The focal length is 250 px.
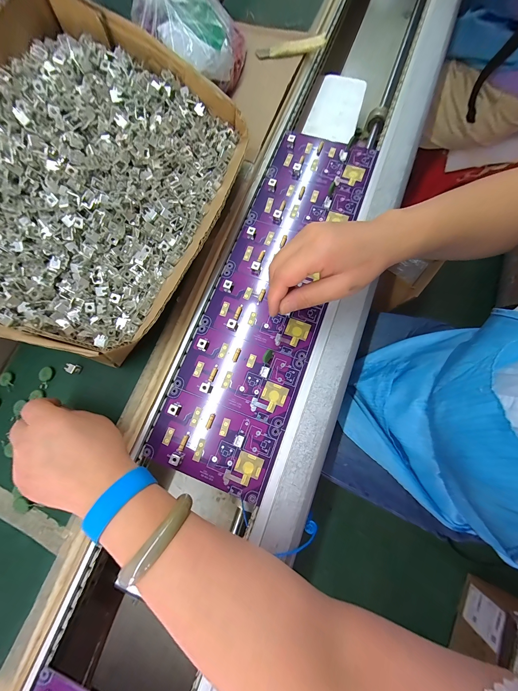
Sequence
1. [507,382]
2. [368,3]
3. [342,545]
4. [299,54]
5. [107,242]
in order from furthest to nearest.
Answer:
[342,545]
[368,3]
[299,54]
[107,242]
[507,382]

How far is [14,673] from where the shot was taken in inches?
9.35

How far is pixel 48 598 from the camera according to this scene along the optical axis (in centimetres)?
24.8

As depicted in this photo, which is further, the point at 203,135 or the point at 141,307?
the point at 203,135

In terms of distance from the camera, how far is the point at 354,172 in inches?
14.44

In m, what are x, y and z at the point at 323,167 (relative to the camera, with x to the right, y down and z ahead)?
(0.096, -0.264, 0.373)

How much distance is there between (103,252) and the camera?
296 millimetres

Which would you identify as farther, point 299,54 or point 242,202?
point 299,54

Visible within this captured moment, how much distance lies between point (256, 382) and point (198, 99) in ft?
1.20

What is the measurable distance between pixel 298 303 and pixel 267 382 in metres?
0.11

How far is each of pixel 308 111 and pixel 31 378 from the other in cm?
63.2

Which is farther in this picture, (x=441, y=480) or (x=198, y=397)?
(x=441, y=480)

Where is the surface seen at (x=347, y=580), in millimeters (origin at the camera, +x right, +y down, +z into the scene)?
(369, 974, 1044)

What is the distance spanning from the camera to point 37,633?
242 mm

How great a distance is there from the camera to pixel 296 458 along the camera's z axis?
0.881 feet

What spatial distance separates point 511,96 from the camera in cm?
56.9

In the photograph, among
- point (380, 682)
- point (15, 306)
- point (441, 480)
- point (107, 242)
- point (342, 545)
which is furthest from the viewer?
point (342, 545)

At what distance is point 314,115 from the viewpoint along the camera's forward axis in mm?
467

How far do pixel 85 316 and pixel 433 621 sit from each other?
150.9 cm

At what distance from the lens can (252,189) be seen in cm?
36.8

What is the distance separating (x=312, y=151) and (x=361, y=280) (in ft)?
0.95

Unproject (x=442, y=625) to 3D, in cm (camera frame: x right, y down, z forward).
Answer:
(67.9, 103.7, 93.1)

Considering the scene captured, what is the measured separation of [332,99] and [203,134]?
32.4 cm
